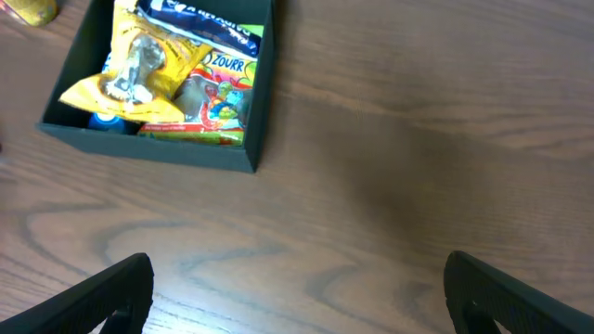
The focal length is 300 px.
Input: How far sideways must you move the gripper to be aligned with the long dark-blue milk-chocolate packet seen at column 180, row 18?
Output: Left by 13 centimetres
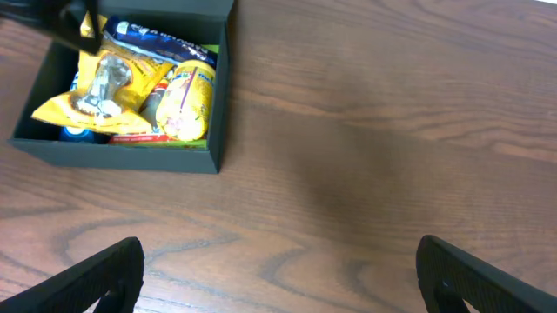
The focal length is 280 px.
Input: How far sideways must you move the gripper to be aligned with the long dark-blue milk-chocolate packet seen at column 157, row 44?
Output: Left by 15 centimetres
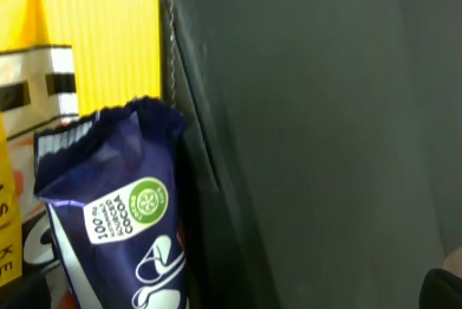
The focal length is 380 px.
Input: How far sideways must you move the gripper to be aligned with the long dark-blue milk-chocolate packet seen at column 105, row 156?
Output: Left by 3 centimetres
